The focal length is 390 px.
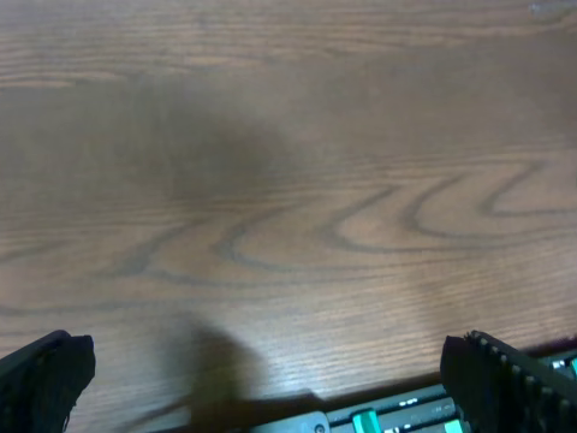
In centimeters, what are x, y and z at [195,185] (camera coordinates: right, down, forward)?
(-10.0, -3.3, 41.4)

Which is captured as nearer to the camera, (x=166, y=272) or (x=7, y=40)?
(x=166, y=272)

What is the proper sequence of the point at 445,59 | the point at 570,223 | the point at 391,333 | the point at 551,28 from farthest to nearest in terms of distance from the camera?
the point at 551,28 > the point at 445,59 > the point at 570,223 > the point at 391,333

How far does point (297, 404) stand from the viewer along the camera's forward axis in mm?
371

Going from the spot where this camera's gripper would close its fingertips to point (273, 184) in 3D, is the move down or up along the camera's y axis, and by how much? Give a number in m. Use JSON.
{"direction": "up", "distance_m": 0.069}

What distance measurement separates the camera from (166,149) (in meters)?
0.420

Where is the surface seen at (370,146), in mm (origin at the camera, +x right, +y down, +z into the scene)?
(95, -82, 458)

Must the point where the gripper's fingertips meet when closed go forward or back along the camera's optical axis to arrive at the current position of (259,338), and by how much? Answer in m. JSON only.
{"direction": "forward", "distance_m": 0.287}

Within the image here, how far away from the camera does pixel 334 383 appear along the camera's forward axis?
1.252ft

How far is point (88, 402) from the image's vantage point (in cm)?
34.4

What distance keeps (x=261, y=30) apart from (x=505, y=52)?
0.325m

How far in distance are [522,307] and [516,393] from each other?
1.386ft

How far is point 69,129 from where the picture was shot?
1.347 feet

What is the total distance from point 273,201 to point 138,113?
18.0 centimetres

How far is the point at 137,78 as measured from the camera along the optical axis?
43.9 cm

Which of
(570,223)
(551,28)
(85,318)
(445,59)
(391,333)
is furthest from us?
(551,28)

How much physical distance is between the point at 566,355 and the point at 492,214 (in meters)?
0.159

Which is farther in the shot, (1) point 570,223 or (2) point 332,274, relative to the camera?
(1) point 570,223

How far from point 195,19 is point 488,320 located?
48.1 centimetres

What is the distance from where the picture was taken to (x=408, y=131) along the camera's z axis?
47.1 cm

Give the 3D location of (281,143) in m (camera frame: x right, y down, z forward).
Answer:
(-0.008, -0.082, 0.443)

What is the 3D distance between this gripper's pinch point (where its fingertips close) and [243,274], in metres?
0.305

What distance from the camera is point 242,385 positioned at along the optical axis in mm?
368

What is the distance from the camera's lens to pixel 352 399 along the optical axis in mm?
380

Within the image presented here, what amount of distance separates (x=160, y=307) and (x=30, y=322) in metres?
0.120

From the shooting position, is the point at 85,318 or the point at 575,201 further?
the point at 575,201

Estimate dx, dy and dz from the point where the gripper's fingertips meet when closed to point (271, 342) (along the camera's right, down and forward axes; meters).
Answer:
(-0.012, 0.090, 0.288)
